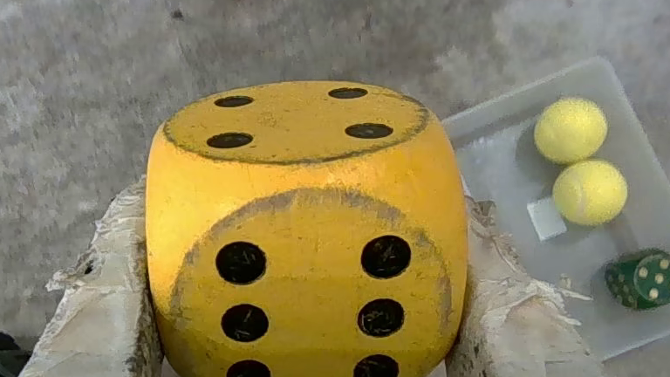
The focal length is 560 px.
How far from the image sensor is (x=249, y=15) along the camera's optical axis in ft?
2.19

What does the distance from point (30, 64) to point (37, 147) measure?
0.339 feet

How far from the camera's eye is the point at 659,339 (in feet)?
2.09

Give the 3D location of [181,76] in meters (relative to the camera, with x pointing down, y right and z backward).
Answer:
(-0.131, -0.182, -0.651)

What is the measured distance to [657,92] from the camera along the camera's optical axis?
682 millimetres

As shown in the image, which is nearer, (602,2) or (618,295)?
(618,295)

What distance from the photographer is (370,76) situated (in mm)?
664

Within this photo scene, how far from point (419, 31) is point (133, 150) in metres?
0.36

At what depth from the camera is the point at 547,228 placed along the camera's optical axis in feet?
2.11

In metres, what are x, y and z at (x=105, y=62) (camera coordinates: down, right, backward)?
(-0.151, -0.273, -0.649)

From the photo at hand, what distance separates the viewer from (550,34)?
0.69 meters

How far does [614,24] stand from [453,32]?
0.581 feet

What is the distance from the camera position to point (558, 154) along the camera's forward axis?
618 mm

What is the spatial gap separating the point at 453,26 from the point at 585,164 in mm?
211

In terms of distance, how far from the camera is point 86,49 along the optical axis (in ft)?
2.13

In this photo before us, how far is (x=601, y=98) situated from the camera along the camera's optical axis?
0.61m

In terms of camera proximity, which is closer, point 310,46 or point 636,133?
point 636,133

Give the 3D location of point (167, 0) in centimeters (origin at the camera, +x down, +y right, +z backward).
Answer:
(-22.4, -20.1, -66.6)

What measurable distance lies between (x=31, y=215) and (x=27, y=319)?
0.402 ft

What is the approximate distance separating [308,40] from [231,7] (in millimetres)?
100
